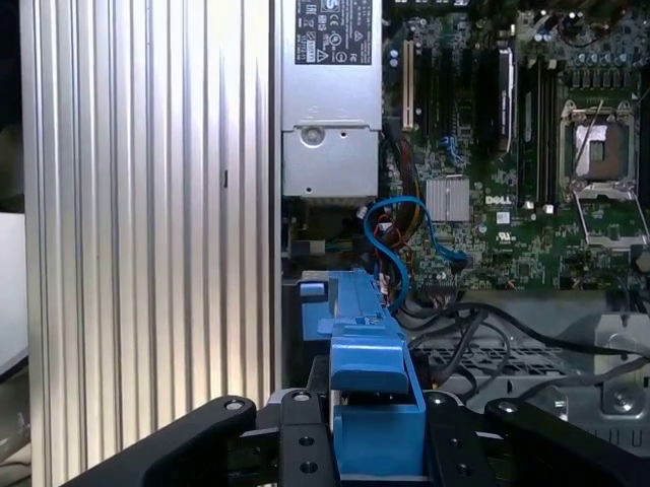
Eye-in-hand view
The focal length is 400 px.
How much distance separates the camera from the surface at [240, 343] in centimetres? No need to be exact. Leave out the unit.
43
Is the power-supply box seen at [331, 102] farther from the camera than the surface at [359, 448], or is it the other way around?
power-supply box seen at [331, 102]
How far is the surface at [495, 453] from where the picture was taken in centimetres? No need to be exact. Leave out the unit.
10
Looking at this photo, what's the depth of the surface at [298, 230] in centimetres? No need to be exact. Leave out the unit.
31
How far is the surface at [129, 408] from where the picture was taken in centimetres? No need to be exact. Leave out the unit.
42
